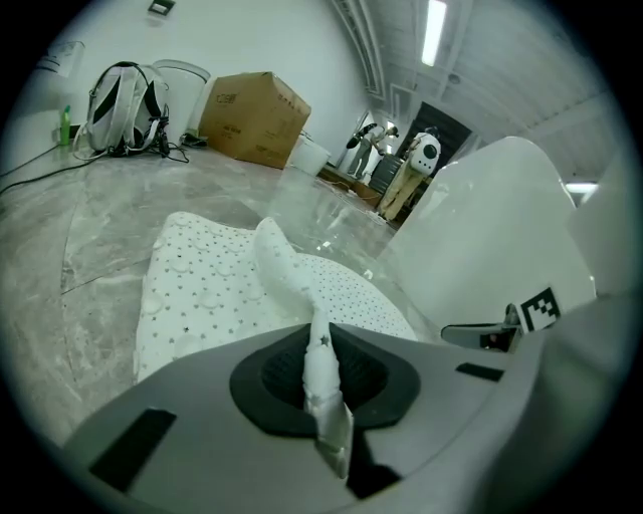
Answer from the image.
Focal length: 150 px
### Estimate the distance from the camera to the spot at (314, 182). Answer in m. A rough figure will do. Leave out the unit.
1.6

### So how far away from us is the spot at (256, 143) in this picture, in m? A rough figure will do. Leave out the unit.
0.9

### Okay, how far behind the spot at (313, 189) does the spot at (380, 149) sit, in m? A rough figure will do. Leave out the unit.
1.7

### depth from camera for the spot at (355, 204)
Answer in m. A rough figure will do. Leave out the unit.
1.6

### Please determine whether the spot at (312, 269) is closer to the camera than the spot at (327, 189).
yes

